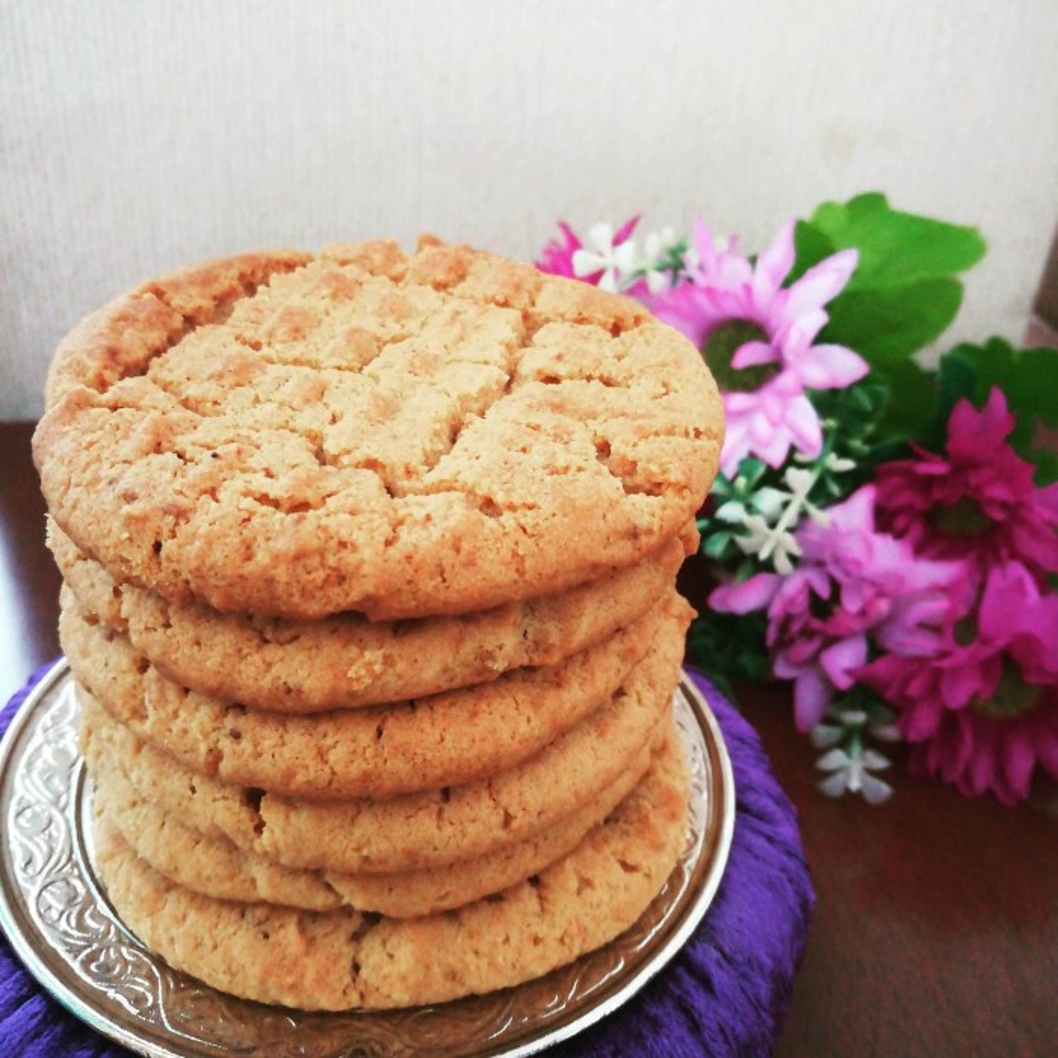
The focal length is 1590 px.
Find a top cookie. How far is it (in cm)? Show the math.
Position in the image: (372, 434)
Edges: (40, 440), (717, 428)
Size in the image = √((717 − 40)² + (440 − 428)²) = 677 px
Physical size ≈ 9.3 cm
Distance = focal length × physical size ÷ size in the image = 1590 × 9.3 ÷ 677 = 21.8 cm
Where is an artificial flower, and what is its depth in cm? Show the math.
Position in the image: (845, 603)
Edges: (770, 649), (957, 564)
Size in the image = √((957 − 770)² + (649 − 564)²) = 205 px
Physical size ≈ 3.7 cm
Distance = focal length × physical size ÷ size in the image = 1590 × 3.7 ÷ 205 = 28.7 cm
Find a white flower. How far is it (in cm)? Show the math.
Position in the image: (854, 774)
Edges: (816, 761), (892, 788)
Size in the image = √((892 − 816)² + (788 − 761)²) = 81 px
Physical size ≈ 1.5 cm
Distance = focal length × physical size ÷ size in the image = 1590 × 1.5 ÷ 81 = 29.4 cm
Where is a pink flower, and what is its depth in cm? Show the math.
Position in the image: (762, 342)
Edges: (702, 224), (783, 460)
Size in the image = √((783 − 702)² + (460 − 224)²) = 250 px
Physical size ≈ 4.4 cm
Distance = focal length × physical size ÷ size in the image = 1590 × 4.4 ÷ 250 = 28.0 cm
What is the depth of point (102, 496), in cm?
20.8
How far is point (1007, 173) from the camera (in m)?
0.368
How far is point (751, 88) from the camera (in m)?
0.350
